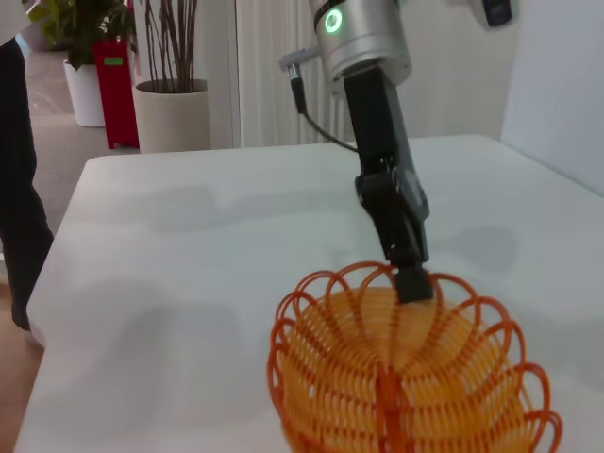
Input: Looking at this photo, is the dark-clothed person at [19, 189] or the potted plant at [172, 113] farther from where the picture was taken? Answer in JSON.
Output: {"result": "potted plant"}
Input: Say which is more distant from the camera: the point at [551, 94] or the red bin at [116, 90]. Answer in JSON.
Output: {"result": "red bin at [116, 90]"}
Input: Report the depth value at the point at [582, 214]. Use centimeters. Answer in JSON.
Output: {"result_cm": 62.5}
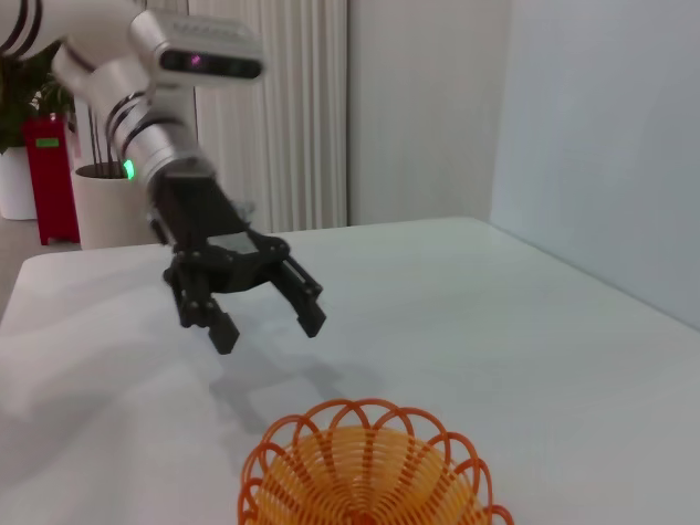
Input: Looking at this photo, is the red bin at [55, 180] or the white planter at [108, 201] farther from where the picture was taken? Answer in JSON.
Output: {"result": "red bin"}
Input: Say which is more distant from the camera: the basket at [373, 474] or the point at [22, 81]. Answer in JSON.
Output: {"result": "point at [22, 81]"}
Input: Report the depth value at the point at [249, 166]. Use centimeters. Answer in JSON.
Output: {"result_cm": 152.8}
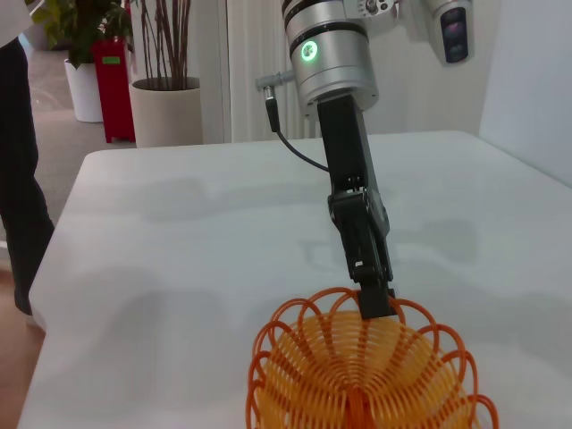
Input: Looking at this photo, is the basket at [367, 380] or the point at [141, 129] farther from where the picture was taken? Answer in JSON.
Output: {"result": "point at [141, 129]"}
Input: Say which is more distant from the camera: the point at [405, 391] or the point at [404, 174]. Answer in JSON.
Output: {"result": "point at [404, 174]"}
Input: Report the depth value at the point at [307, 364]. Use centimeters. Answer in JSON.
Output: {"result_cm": 34.2}
